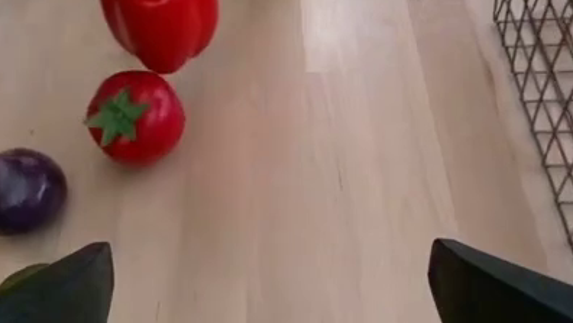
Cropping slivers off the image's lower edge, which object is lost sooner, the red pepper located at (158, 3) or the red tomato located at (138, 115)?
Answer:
the red tomato
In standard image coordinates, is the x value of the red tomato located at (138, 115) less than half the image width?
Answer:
yes
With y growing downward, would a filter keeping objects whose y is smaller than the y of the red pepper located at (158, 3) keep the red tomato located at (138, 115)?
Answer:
no
